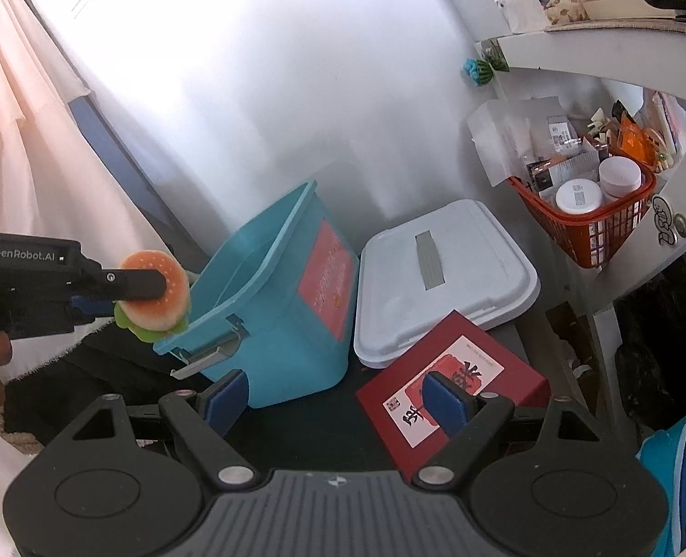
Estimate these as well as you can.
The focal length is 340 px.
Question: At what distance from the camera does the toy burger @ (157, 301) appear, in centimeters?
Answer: 18.6 cm

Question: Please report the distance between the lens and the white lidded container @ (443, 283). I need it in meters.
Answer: 0.341 m

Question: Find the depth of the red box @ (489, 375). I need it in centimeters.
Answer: 20.1 cm

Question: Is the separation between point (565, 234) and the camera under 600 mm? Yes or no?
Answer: yes

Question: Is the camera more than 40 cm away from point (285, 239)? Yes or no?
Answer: no

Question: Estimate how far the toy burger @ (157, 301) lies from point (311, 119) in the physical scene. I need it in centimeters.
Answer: 42.1 cm

